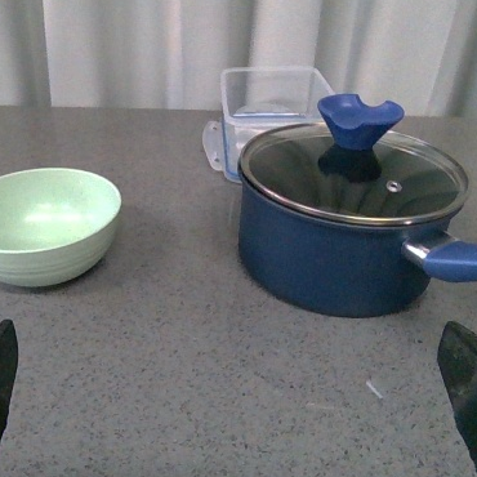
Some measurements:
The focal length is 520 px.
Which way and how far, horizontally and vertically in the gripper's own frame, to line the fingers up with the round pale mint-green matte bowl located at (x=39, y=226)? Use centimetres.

left by 13.3 centimetres / down by 16.9 centimetres

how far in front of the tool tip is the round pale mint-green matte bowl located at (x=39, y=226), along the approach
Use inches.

12.7 inches

